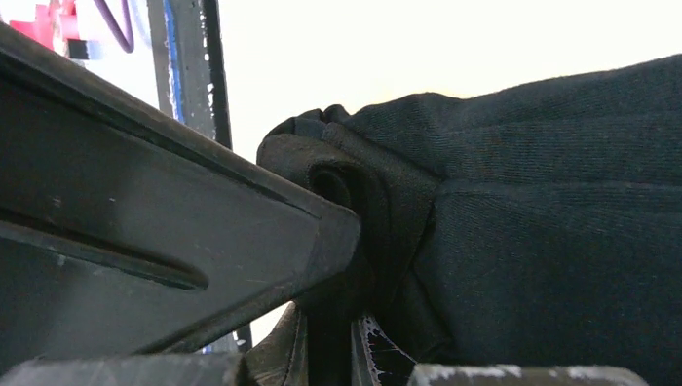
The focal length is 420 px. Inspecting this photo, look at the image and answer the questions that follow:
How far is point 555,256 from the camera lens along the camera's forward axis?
0.098m

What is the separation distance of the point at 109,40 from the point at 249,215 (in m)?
0.515

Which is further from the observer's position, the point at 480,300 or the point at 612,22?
the point at 480,300

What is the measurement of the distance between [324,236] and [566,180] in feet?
0.187

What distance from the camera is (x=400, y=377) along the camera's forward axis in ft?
0.262

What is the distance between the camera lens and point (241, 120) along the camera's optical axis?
0.241 m

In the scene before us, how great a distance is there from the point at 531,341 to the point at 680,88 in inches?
2.54

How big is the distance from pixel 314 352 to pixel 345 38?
10.9cm

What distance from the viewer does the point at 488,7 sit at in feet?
0.352

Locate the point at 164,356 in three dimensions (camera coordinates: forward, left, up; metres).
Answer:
(0.034, 0.014, -0.013)

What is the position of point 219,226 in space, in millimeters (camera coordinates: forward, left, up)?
(77, 22, -6)

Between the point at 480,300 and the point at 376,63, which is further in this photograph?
the point at 376,63

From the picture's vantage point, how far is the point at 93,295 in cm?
6.8

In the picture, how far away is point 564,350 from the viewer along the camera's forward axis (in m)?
0.099

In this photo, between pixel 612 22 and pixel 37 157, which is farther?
pixel 612 22

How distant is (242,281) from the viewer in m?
0.080

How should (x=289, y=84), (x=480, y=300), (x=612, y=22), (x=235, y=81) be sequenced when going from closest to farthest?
(x=612, y=22), (x=480, y=300), (x=289, y=84), (x=235, y=81)

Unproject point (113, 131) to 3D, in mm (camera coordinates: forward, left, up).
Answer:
(67, 36, 10)

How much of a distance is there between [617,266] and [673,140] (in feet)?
0.089

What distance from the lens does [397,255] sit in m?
0.126

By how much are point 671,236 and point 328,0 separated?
132 mm

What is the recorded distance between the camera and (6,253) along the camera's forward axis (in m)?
0.062

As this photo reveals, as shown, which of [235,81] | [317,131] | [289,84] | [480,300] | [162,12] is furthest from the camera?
[162,12]
